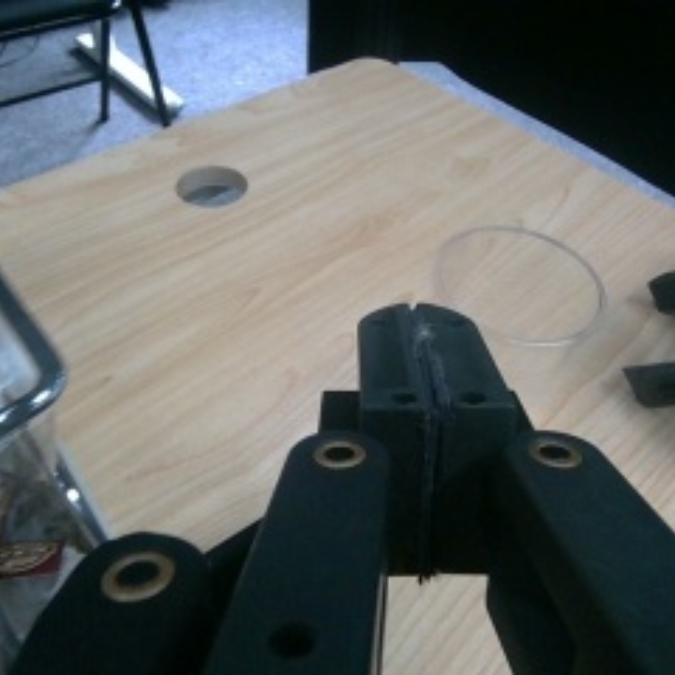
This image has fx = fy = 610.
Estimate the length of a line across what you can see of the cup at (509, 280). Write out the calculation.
Actual span ≈ 7.2 cm
Opposite edges: (441, 246), (597, 324)
Span in pixels = √((597 - 441)² + (324 - 246)²) = 174 px
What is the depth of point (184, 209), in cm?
41.4
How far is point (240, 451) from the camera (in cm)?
29.4
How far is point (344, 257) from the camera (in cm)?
39.2
